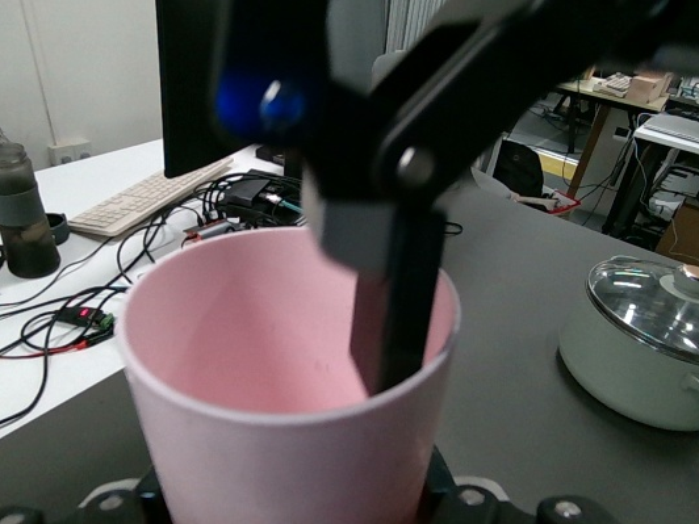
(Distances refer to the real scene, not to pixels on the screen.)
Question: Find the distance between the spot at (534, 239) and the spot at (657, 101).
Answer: roughly 1651 mm

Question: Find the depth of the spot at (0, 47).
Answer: roughly 1895 mm

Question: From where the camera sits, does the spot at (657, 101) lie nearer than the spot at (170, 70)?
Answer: no

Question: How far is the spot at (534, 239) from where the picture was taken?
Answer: roughly 1125 mm

